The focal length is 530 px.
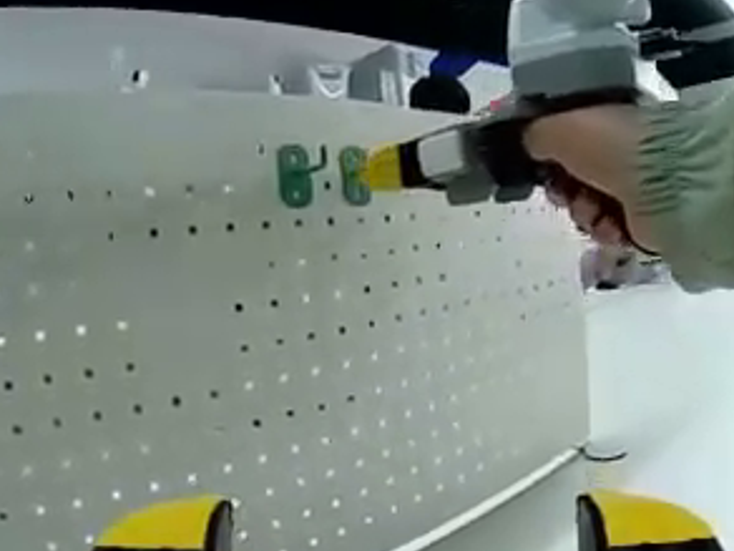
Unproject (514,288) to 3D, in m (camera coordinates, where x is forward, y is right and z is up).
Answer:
(0.497, 0.140, -0.013)

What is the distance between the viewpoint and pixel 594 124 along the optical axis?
222 mm

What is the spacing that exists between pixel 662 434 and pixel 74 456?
60.2cm

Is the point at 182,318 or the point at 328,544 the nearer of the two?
the point at 182,318

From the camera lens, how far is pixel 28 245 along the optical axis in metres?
0.259

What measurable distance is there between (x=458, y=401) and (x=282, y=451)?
16.9 cm

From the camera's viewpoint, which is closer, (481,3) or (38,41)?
(38,41)

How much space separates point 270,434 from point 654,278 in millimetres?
2237

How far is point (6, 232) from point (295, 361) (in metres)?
0.205

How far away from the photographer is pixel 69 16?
91.31 inches

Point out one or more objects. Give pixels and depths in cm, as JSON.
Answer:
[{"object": "white perforated pegboard panel", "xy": [164, 368], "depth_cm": 30.5}]

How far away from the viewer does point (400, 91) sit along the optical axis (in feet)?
9.795

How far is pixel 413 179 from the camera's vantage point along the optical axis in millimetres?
305

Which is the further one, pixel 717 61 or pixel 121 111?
pixel 717 61

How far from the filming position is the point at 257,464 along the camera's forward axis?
0.338 m

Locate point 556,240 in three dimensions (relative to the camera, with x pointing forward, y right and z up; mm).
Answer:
(544, 202, 37)

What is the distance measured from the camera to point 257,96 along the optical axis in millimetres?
345

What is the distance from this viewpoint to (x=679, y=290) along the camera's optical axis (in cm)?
165.0
